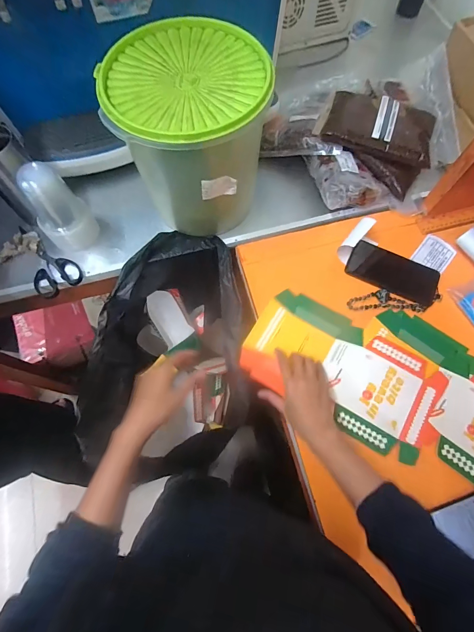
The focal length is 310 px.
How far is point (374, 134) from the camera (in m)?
0.606
